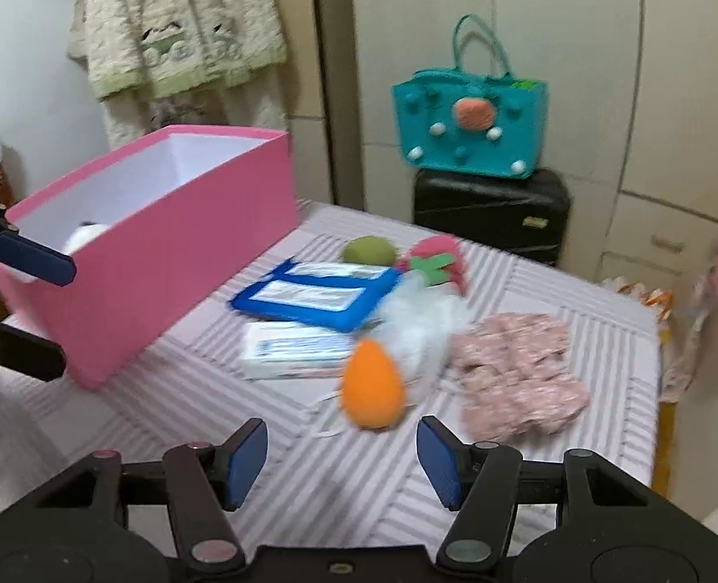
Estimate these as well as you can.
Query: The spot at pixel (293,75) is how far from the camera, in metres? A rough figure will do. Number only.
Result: 1.21
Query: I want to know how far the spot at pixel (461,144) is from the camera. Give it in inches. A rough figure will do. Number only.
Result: 34
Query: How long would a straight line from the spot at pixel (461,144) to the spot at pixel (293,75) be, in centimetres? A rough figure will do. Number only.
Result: 65
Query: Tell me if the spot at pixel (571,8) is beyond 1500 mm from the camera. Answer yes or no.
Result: no
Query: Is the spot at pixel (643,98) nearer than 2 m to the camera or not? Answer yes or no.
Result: yes
